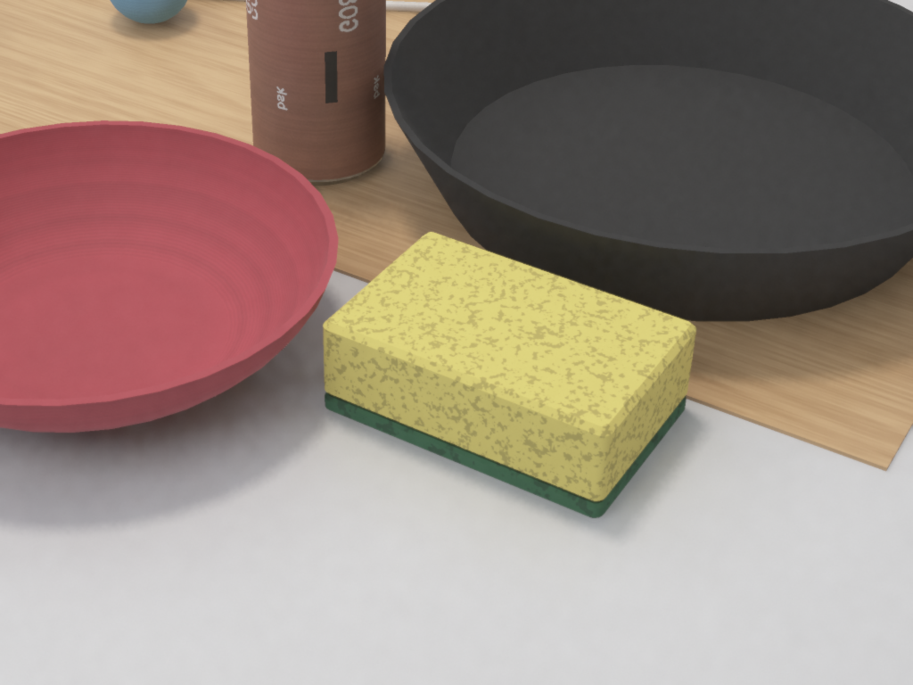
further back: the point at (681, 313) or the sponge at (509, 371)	The point at (681, 313)
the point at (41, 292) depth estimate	58.0 centimetres
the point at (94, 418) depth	48.4 centimetres
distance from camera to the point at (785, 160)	66.7 centimetres
